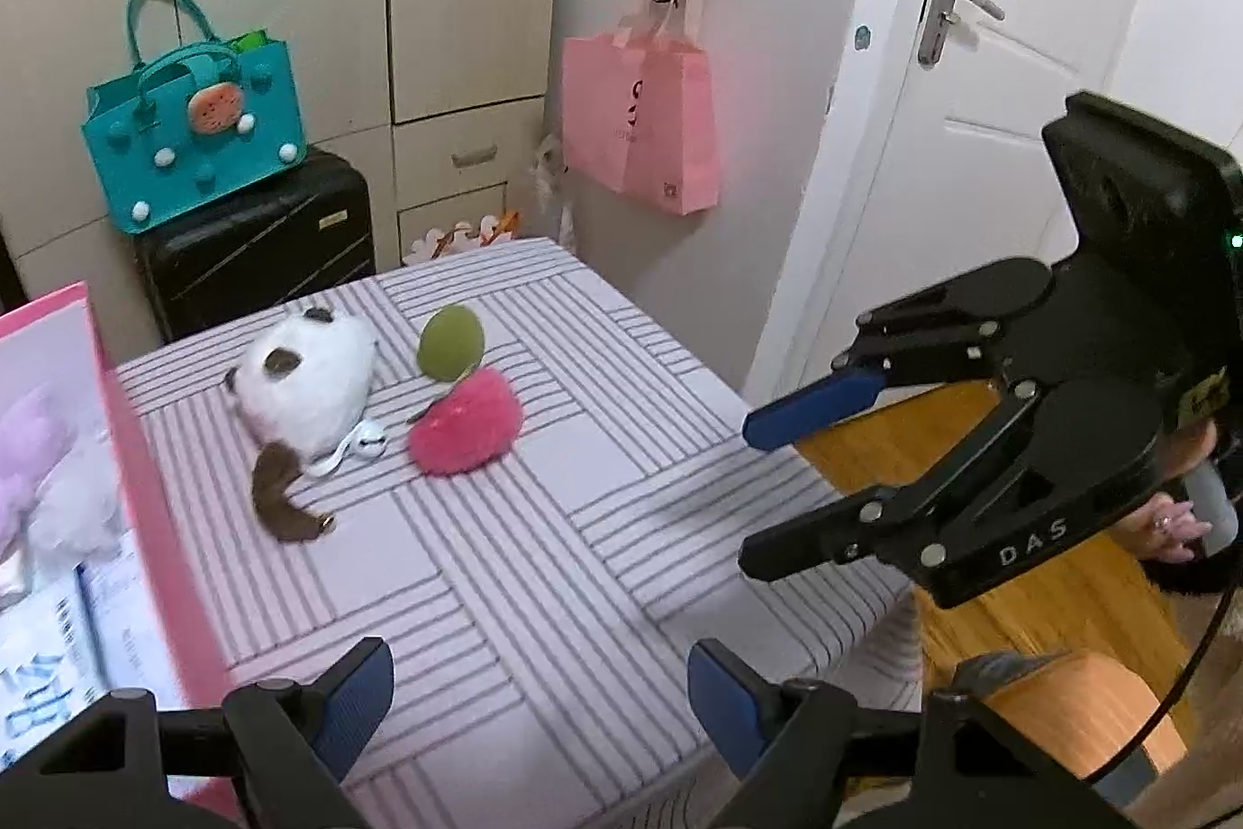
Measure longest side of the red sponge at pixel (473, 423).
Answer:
6.3 centimetres or so.
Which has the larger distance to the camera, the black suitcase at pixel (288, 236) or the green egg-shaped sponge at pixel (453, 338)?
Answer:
The black suitcase is more distant.
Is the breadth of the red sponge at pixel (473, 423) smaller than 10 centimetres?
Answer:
Yes
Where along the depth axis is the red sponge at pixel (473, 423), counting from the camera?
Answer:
Somewhere near 34.2 centimetres.
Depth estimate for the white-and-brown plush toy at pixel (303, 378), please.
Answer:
Approximately 32.2 centimetres.
